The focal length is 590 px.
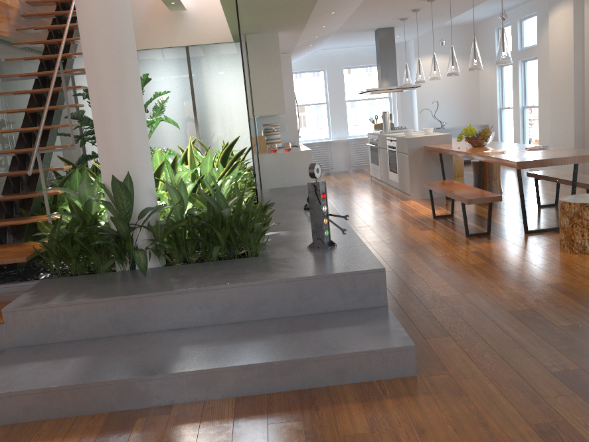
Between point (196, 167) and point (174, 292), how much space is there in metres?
1.73

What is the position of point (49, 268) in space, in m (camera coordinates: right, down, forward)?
(-1.60, 0.31, 3.86)

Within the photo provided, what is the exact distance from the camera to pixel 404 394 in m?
2.58

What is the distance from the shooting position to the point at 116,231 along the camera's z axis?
3.75 m

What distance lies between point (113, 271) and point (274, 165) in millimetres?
3797

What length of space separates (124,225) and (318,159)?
909 cm

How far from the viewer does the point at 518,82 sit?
33.3 feet

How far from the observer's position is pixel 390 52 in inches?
382

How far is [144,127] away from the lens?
12.5 ft

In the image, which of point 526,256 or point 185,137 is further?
point 185,137

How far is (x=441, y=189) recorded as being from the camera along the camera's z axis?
19.5 ft

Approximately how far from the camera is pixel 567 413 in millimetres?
2291

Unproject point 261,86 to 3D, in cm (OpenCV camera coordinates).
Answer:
(-40, -165, 729)

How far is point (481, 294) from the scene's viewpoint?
380cm

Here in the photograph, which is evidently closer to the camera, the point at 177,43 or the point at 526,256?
the point at 526,256

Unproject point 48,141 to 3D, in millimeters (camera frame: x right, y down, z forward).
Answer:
(-2081, -667, 5018)

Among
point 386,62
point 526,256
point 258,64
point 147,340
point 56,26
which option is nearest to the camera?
point 147,340

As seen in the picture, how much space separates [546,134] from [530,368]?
755cm

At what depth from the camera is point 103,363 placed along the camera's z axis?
286cm

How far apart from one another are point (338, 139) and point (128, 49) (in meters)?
8.91

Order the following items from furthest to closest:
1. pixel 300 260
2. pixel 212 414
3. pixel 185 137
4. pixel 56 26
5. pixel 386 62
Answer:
1. pixel 386 62
2. pixel 185 137
3. pixel 56 26
4. pixel 300 260
5. pixel 212 414

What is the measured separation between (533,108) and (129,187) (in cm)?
815

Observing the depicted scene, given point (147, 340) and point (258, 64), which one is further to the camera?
point (258, 64)
